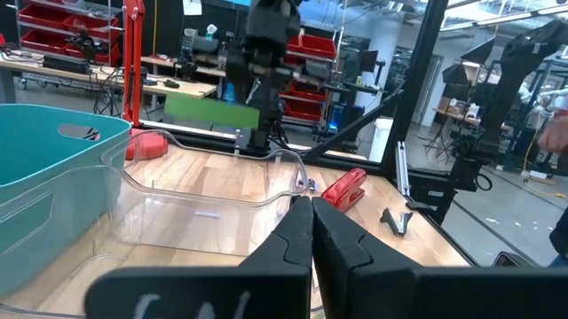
> Find the depth of the spot at pixel [514, 78]. I need it in cm. A rough figure will do. Say it as you would aloud.
Seventy-three centimetres
> Please tell me the depth of the spot at pixel [327, 51] as seen from the camera. I need it in cm. A rough figure will do. Say it as you would aloud.
Four hundred twenty-three centimetres
> What's the distance from my viewpoint to the spot at pixel [348, 49] in cm? A rough figure will do. Say it as you would aloud.
Four hundred nineteen centimetres
> Camera distance of the spot at pixel [160, 81] in cm? A rough figure will do. Say it as you would aloud.
Two hundred twenty-five centimetres
> What distance separates the spot at pixel [501, 19] from the camera in cm? A rough figure will do. Say it as you would aloud.
Four hundred thirty-three centimetres
